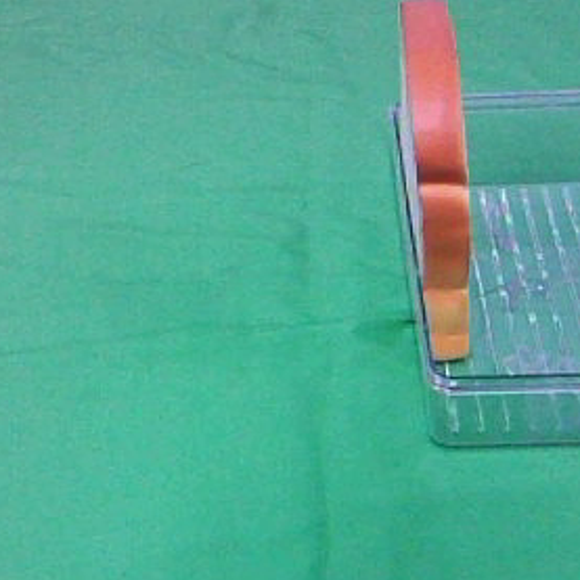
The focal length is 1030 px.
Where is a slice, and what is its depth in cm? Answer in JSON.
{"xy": [432, 78], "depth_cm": 39.8}
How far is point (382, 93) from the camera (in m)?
0.614
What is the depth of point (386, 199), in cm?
55.0
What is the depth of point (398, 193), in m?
0.533
